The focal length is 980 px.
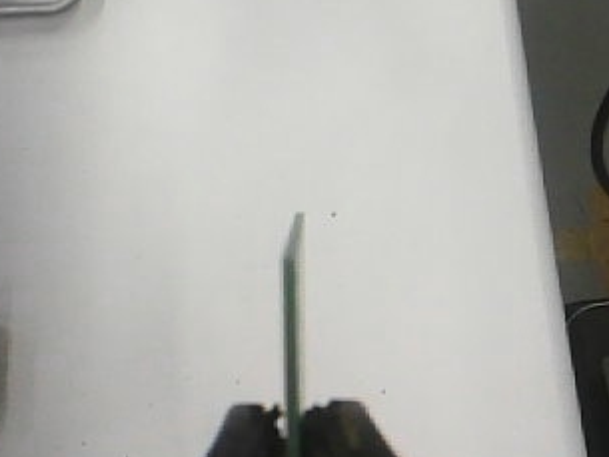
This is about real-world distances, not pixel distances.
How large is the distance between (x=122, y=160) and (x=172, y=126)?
25 millimetres

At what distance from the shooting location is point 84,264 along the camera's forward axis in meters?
0.380

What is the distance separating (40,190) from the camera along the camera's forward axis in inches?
15.42

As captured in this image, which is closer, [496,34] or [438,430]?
[438,430]

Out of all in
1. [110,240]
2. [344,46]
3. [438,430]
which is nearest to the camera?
[438,430]

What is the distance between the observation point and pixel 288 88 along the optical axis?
0.403 metres

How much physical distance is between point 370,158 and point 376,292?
5.6cm

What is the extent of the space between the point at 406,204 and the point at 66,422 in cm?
15.3

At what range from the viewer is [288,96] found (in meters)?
0.402

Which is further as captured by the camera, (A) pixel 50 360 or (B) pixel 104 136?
(B) pixel 104 136

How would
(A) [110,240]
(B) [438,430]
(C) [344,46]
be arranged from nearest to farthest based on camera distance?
1. (B) [438,430]
2. (A) [110,240]
3. (C) [344,46]

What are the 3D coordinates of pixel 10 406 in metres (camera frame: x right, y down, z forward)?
(-0.109, 0.066, 0.362)

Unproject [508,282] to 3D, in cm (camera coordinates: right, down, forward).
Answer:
(7.7, 2.0, 37.1)

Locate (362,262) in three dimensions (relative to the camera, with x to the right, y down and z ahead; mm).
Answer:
(22, 13, 376)

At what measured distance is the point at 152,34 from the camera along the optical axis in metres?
0.415

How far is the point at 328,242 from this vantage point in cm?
38.0

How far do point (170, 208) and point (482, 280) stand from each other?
4.90 inches

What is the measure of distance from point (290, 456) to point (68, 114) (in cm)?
31.9

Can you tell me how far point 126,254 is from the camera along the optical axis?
0.381 m

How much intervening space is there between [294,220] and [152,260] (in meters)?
0.057

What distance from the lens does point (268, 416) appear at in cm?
11.1

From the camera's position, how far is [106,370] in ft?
1.199

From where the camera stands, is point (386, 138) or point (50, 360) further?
point (386, 138)
